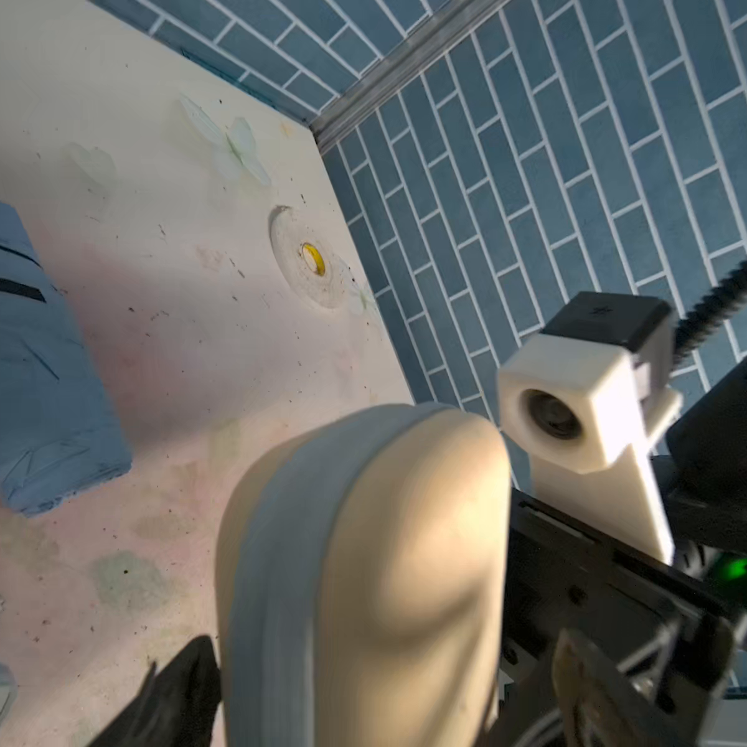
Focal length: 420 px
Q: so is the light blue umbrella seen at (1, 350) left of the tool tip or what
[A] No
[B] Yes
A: [B]
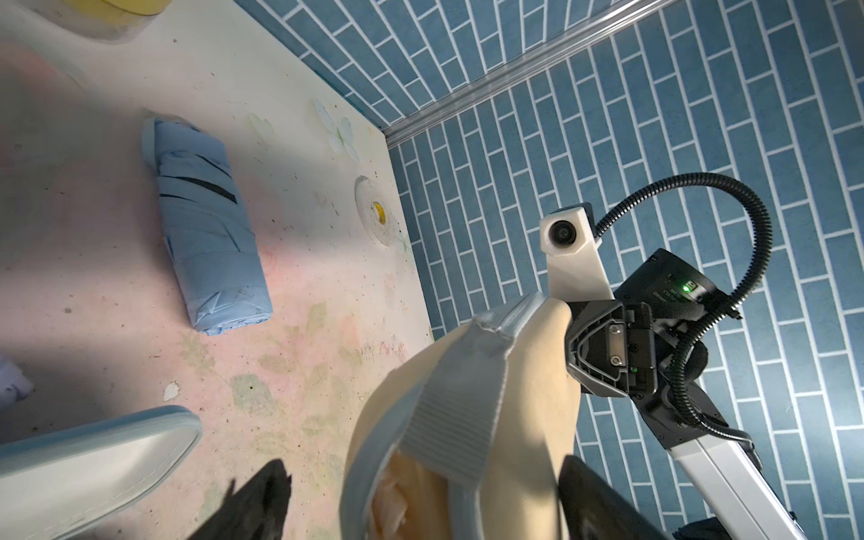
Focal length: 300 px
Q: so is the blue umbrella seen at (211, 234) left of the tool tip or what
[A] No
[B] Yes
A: [B]
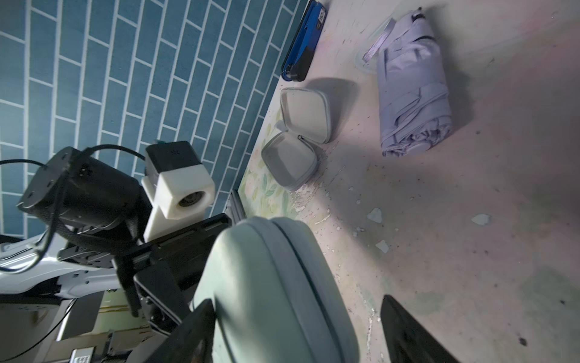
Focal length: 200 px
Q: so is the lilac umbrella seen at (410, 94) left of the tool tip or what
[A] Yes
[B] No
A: [B]
